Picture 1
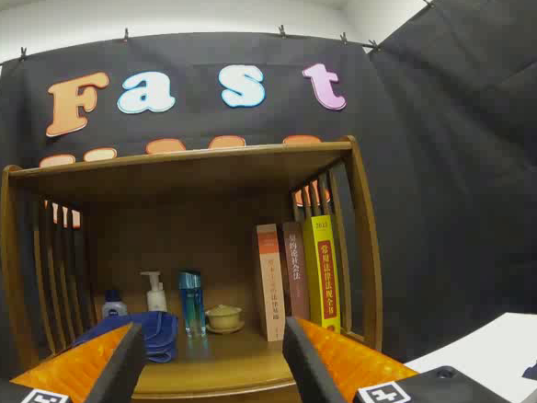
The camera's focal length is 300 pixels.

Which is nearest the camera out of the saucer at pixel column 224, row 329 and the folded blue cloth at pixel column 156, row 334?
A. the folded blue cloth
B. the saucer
A
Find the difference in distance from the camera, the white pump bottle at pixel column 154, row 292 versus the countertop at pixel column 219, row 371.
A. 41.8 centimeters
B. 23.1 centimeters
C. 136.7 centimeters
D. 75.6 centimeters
B
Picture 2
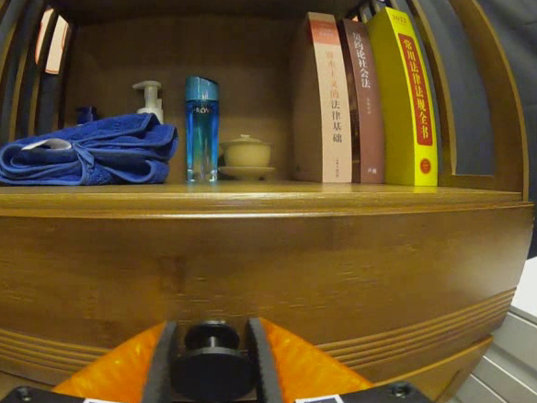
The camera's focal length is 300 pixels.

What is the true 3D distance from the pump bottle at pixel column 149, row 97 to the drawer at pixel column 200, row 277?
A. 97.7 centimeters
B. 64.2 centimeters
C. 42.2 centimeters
C
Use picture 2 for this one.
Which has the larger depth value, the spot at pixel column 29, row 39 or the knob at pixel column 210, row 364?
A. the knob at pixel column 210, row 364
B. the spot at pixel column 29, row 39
B
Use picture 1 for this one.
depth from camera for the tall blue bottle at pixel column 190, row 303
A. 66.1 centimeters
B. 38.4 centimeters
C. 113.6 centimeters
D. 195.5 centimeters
A
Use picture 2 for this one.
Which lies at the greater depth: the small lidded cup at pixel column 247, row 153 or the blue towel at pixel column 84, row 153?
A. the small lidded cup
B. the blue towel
A
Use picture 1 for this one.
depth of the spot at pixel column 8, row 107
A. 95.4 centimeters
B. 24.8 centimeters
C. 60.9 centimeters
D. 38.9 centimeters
A
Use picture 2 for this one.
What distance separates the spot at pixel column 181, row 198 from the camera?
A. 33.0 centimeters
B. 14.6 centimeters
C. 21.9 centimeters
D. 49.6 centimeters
B
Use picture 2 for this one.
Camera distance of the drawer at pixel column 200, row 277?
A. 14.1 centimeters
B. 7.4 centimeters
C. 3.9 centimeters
A
